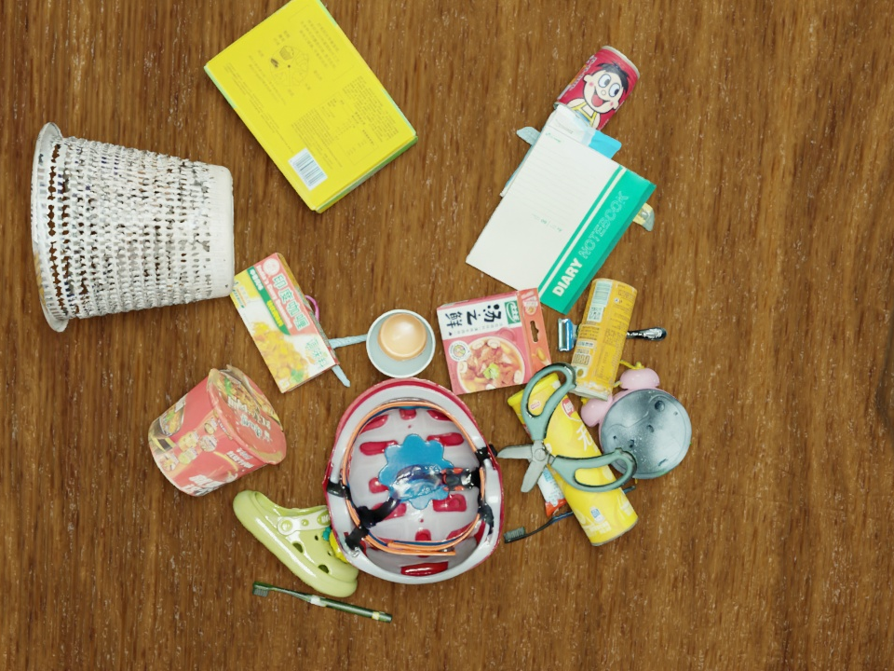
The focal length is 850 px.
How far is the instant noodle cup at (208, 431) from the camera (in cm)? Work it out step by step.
Edge pixels: (153, 460), (274, 409)
Real size across the line of sight ≈ 15.7 cm
Apparent size = √((274 − 153)² + (460 − 409)²) = 131 px
Distance from the camera = focal length × real size ÷ apparent size = 850 × 15.7 ÷ 131 = 101.9 cm
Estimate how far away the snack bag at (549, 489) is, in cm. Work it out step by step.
Edge pixels: (544, 467), (560, 509)
Real size across the line of sight ≈ 5.9 cm
Apparent size = √((560 − 544)² + (509 − 467)²) = 45 px
Distance from the camera = focal length × real size ÷ apparent size = 850 × 5.9 ÷ 45 = 111.4 cm
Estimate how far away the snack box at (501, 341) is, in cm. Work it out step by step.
Edge pixels: (444, 353), (546, 333)
Real size across the line of sight ≈ 13.1 cm
Apparent size = √((546 − 444)² + (353 − 333)²) = 104 px
Distance from the camera = focal length × real size ÷ apparent size = 850 × 13.1 ÷ 104 = 107.1 cm
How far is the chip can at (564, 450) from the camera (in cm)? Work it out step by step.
Edge pixels: (530, 379), (607, 542)
Real size across the line of sight ≈ 22.8 cm
Apparent size = √((607 − 530)² + (542 − 379)²) = 180 px
Distance from the camera = focal length × real size ÷ apparent size = 850 × 22.8 ÷ 180 = 107.7 cm
